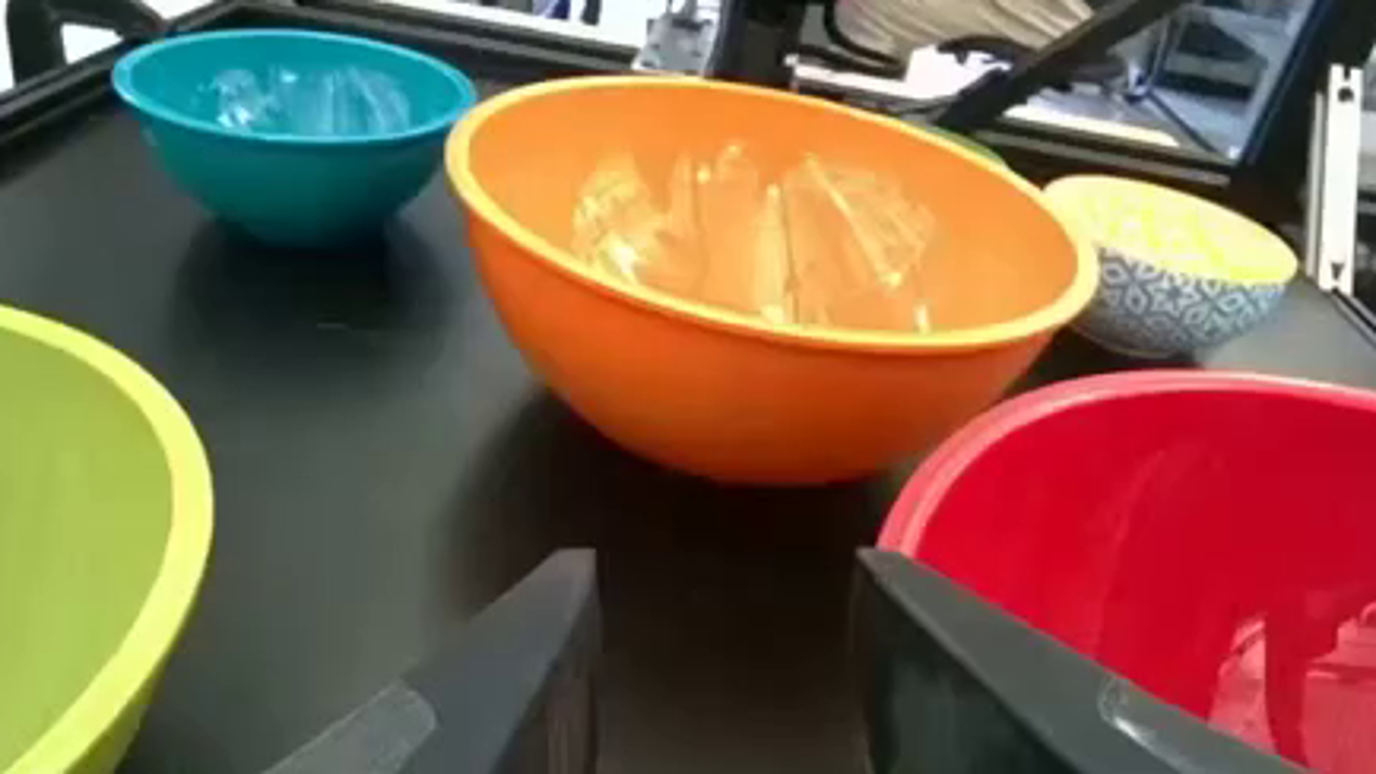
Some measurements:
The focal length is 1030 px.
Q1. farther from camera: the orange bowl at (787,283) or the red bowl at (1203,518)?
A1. orange bowl

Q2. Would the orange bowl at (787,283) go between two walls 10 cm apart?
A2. No.

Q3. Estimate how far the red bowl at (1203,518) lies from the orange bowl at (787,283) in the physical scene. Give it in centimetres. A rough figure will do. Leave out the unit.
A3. 22

